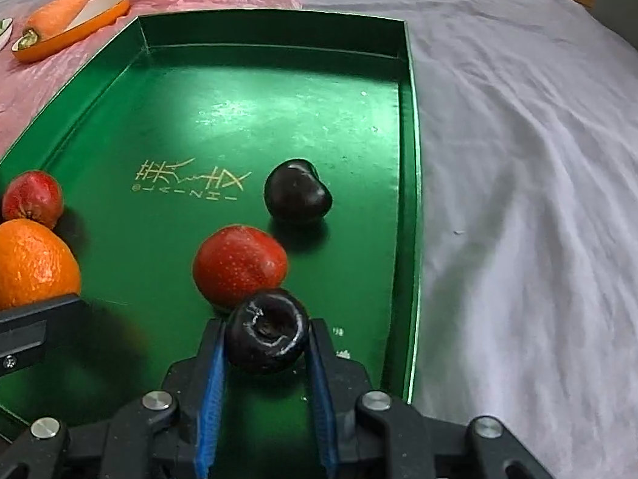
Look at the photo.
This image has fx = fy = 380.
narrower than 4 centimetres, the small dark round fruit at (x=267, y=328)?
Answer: Yes.
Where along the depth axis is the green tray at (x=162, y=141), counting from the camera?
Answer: About 21 centimetres.
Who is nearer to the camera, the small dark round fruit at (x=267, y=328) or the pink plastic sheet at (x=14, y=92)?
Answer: The small dark round fruit.
